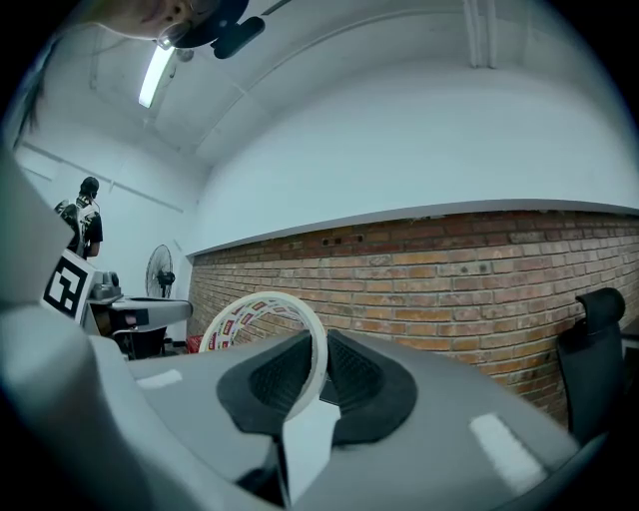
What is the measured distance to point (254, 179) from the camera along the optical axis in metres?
1.259

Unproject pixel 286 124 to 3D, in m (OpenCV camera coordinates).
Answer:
(-0.339, -1.373, 1.287)

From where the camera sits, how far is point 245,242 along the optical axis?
1149 millimetres

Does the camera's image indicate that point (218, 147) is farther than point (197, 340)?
Yes

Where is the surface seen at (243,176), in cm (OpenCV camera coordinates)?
(-80.6, -83.9, 142.1)

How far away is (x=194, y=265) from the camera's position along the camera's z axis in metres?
2.055

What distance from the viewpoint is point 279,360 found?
7.1cm

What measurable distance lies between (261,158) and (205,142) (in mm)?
1739

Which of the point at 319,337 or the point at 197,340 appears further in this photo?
the point at 197,340

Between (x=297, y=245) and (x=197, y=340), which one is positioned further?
(x=197, y=340)

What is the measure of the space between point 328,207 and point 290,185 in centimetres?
39.1

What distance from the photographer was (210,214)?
169.7 centimetres

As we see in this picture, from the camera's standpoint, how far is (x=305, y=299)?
845mm

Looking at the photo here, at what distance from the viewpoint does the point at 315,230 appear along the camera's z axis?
33.58 inches

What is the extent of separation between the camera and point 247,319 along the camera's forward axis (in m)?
0.129

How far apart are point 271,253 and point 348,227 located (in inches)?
23.89

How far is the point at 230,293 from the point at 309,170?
1.250m

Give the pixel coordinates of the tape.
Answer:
(263, 315)
